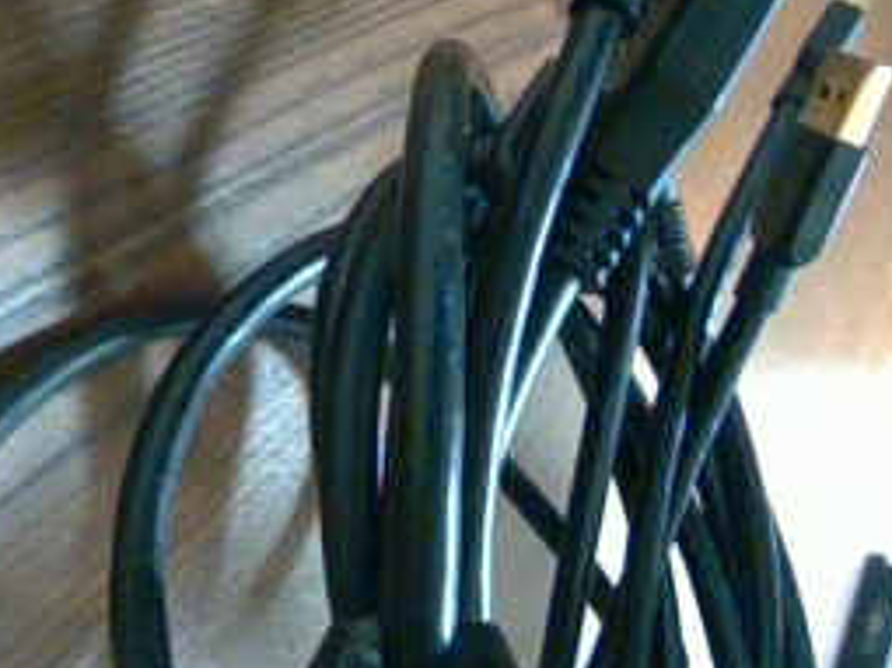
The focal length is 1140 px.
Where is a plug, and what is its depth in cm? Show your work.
Position in the image: (827, 138)
Endpoints: (780, 260), (856, 57)
Apparent size = √((856 - 780)² + (260 - 57)²) = 217 px
Physical size ≈ 3.1 cm
Depth = focal length × physical size / apparent size = 1140 × 3.1 / 217 = 16.3 cm
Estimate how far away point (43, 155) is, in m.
0.154
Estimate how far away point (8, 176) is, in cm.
15.0
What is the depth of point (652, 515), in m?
0.158
